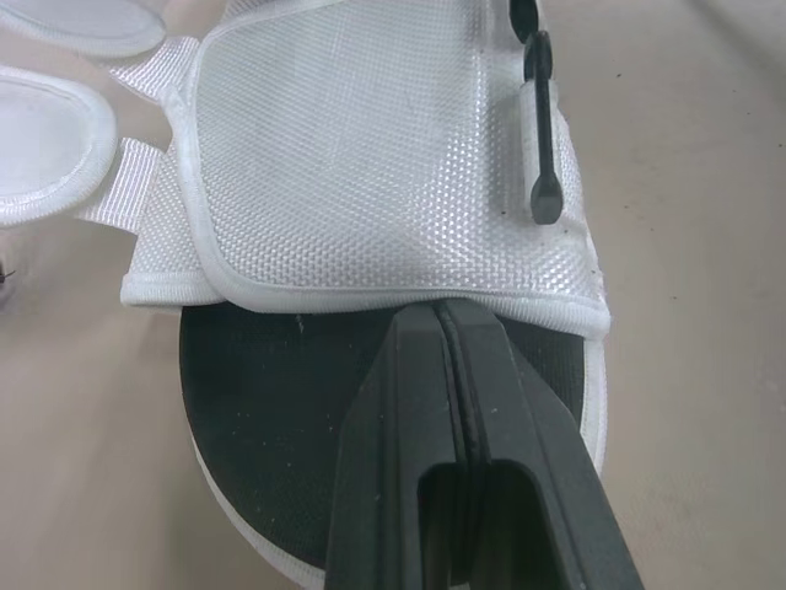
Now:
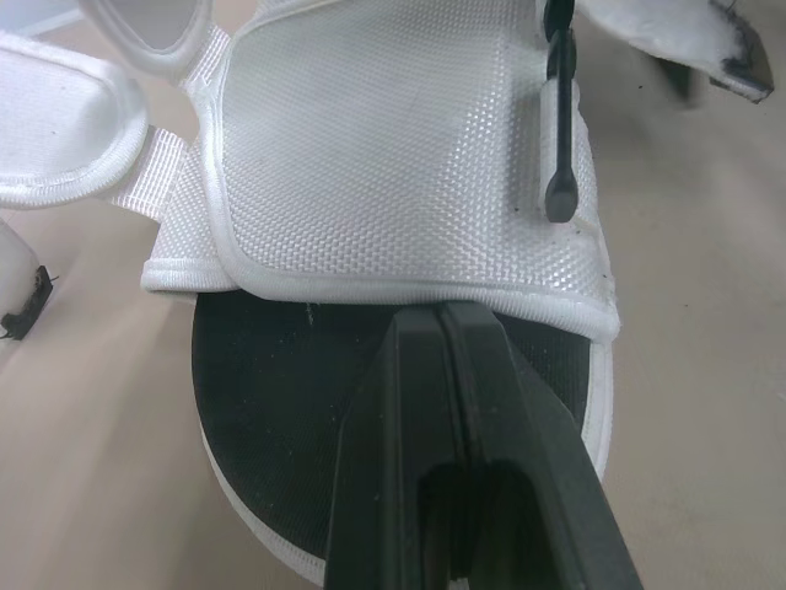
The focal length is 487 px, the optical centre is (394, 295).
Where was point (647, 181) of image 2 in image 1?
[629, 171]
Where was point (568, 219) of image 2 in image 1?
[554, 220]
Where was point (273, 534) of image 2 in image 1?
[273, 549]
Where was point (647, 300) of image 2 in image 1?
[634, 292]
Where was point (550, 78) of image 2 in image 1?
[528, 80]
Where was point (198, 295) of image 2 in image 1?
[183, 308]
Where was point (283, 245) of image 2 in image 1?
[271, 257]
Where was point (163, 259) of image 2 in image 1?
[144, 273]
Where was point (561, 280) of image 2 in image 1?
[552, 281]
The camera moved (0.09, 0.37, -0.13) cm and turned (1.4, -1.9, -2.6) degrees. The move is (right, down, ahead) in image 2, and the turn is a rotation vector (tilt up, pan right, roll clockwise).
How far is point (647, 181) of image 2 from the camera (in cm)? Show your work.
Match in image 1: (629, 171)
Lens distortion: small
With the camera's turn undone = (629, 171) rotated by (-1.4, 1.9, 2.6) degrees = (653, 193)
Disparity in y = 193 - 181 = 12 px
Pixels from centre = 193 - 295 = -102 px
Depth = (focal length * move down - pixels from centre * move ahead) / disparity = (487 * 0.37 - (-102) * (-0.13)) / 12 = (180.19 - 13.26) / 12 = 166.93 / 12 = 13.9 cm
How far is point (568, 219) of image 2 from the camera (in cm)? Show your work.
Match in image 1: (554, 220)
Lens distortion: small
With the camera's turn undone = (554, 220) rotated by (-1.4, 1.9, 2.6) degrees = (575, 239)
Disparity in y = 239 - 219 = 20 px
Pixels from centre = 239 - 295 = -56 px
Depth = (focal length * move down - pixels from centre * move ahead) / disparity = (487 * 0.37 - (-56) * (-0.13)) / 20 = (180.19 - 7.28) / 20 = 172.91 / 20 = 8.6 cm
